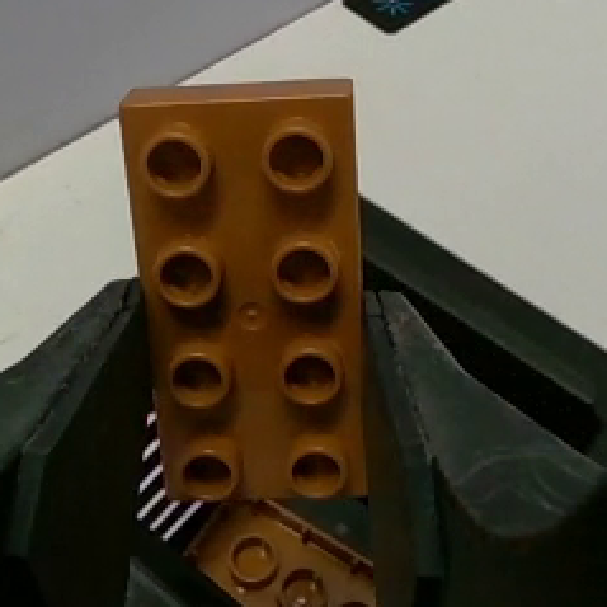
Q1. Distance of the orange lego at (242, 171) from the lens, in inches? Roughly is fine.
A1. The depth is 5 inches.

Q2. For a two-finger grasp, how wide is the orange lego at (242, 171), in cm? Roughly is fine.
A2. I'd put it at 3 centimetres.

